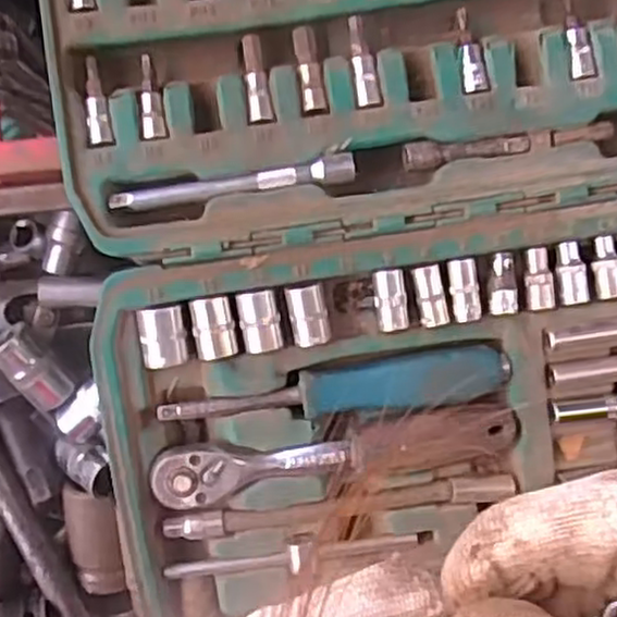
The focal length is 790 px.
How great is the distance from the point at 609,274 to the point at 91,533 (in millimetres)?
271

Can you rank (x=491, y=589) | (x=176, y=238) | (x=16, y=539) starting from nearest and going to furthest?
(x=491, y=589) < (x=176, y=238) < (x=16, y=539)

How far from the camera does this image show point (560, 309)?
32.9 cm

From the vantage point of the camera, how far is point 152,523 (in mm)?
342

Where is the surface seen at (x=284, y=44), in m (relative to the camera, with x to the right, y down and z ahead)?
(-0.010, -0.110, 0.332)

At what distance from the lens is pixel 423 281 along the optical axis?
0.325m

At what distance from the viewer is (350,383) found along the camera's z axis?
330mm

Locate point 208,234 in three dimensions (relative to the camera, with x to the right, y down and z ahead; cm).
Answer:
(-4.0, -3.0, 31.6)

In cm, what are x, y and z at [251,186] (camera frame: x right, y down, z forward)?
(-2.3, -4.9, 32.3)

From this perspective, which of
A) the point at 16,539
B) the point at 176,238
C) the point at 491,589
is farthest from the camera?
the point at 16,539

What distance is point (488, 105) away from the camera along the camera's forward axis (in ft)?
1.064

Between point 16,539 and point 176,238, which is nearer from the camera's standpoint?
point 176,238

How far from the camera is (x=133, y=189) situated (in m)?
0.324

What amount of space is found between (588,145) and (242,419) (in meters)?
0.179

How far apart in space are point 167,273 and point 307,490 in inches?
4.33

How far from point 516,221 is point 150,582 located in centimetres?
21.5

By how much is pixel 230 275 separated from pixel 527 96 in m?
0.140

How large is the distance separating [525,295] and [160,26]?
7.26 inches

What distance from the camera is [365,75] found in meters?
0.327

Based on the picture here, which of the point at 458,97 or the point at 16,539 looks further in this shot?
the point at 16,539

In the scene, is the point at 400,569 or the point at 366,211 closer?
the point at 400,569

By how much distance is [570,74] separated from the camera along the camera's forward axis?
12.95 inches

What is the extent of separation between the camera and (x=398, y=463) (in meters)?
0.331
